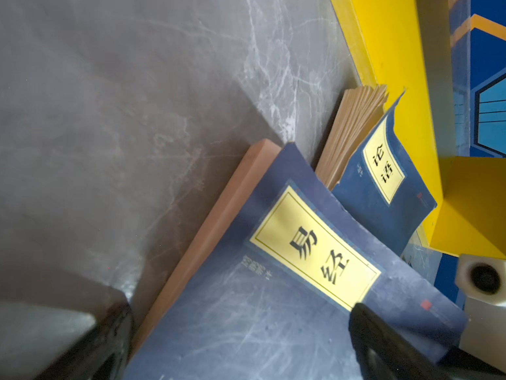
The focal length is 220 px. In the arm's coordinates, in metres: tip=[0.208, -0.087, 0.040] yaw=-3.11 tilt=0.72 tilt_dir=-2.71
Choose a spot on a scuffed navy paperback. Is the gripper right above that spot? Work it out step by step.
Scuffed navy paperback: pixel (242, 338)
Spot straight below the gripper: (230, 308)
Error right in the picture ~ 0.006 m
Error up in the picture ~ -0.018 m
Picture right, in the arm's axes = (cos(yaw), sin(yaw)) = (cos(-3.11), sin(-3.11)) = (-1.000, -0.032)
Picture up, in the arm's axes = (-sin(yaw), cos(yaw)) = (0.032, -1.000)
Move = error right * picture right + error up * picture up = 0.006 * (-1.000, -0.032) + (-0.018) * (0.032, -1.000) = (-0.007, 0.018) m
Goal = tip + move = (0.208, -0.087) + (-0.007, 0.018) = (0.201, -0.069) m
Distance to move = sqrt((-0.007)**2 + 0.018**2) = 0.019 m
Lined up (within 0.02 m)? 0.019 < 0.02, so yes
